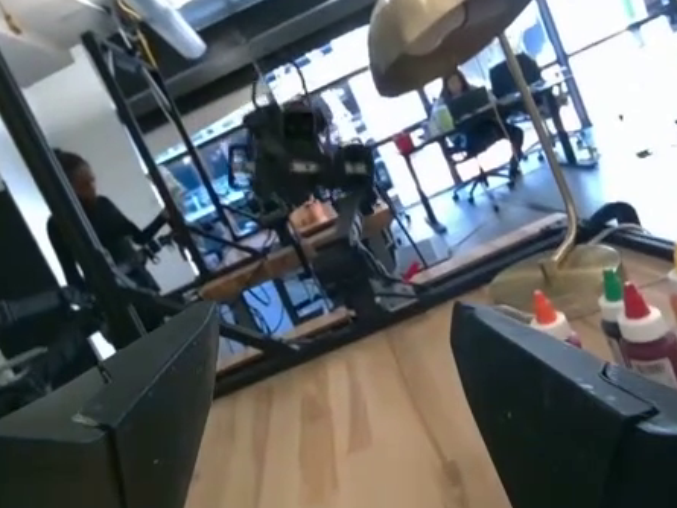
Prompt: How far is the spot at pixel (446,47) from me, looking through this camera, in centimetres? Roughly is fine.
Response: Maybe 59 centimetres.

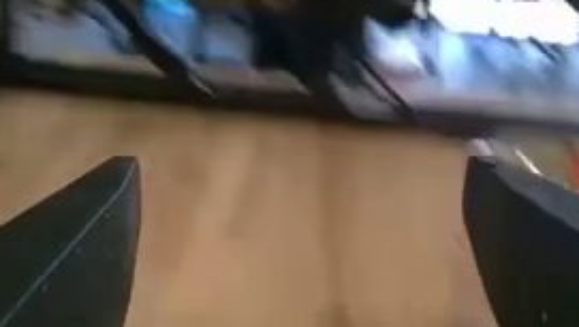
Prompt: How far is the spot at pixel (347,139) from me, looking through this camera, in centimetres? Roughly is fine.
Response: Maybe 72 centimetres.

